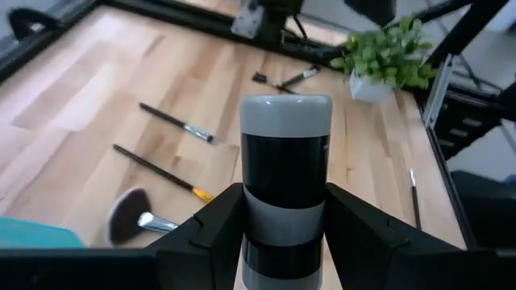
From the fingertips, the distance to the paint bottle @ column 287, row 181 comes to 25 mm.
